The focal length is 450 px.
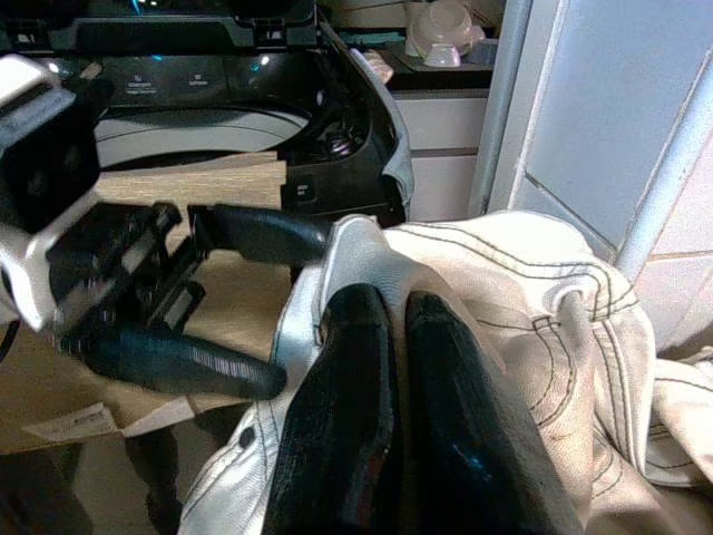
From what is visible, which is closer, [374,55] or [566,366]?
[566,366]

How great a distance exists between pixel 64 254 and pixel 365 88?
1.343 feet

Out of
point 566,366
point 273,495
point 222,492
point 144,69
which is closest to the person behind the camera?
point 273,495

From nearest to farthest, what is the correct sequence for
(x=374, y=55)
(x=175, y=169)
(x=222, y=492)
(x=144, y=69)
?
(x=222, y=492) < (x=175, y=169) < (x=144, y=69) < (x=374, y=55)

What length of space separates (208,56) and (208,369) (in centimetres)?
67.9

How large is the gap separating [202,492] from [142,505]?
83.9 cm

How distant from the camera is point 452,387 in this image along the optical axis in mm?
63

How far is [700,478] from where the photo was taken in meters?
0.193

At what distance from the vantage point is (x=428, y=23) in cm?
112.2

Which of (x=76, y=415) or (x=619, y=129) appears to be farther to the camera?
(x=76, y=415)

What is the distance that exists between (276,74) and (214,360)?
0.651 meters

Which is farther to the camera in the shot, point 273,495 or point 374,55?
point 374,55

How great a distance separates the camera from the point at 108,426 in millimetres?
485

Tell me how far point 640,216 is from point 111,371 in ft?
0.908

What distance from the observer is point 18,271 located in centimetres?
16.4

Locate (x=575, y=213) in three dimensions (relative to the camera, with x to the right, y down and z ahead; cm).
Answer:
(15.6, -3.5, 31.3)

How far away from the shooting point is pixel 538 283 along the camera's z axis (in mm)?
179

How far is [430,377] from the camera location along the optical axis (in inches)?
2.59

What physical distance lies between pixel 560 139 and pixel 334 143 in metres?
0.227

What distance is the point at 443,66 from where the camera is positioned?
1030 millimetres

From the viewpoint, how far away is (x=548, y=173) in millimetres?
338

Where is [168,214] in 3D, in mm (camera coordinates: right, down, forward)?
(-79, -21, 193)

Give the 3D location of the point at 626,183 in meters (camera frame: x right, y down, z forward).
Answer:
(0.163, -0.047, 0.265)
